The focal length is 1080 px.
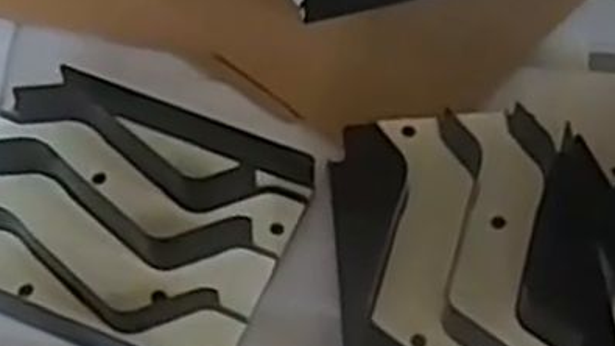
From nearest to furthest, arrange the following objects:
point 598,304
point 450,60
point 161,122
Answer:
point 598,304
point 161,122
point 450,60

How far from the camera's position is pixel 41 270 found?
2.572 ft

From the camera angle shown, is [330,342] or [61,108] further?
[61,108]

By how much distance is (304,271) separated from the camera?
2.575 feet

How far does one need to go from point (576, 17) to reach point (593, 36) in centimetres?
2.3

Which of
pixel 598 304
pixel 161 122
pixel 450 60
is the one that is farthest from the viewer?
pixel 450 60

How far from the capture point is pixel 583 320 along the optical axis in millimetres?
741

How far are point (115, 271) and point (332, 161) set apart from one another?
17.9 cm

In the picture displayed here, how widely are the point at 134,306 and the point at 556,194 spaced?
1.036 ft

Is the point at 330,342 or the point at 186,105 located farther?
the point at 186,105

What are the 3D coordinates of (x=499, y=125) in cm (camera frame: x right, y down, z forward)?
(14.9, -3.7, 83.4)

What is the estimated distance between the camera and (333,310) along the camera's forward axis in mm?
765

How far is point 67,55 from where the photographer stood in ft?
2.995

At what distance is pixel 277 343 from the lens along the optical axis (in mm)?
755

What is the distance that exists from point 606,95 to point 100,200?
421 millimetres

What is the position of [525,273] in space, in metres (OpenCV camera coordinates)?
(0.156, 0.072, 0.770)

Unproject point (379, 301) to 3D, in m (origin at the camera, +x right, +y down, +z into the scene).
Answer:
(0.051, 0.091, 0.766)

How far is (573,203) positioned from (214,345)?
27.9 centimetres

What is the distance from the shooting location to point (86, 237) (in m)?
0.792

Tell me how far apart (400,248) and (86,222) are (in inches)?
9.06

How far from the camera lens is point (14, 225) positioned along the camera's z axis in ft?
2.616

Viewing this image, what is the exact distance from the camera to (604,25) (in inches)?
36.57

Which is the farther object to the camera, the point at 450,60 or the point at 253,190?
the point at 450,60
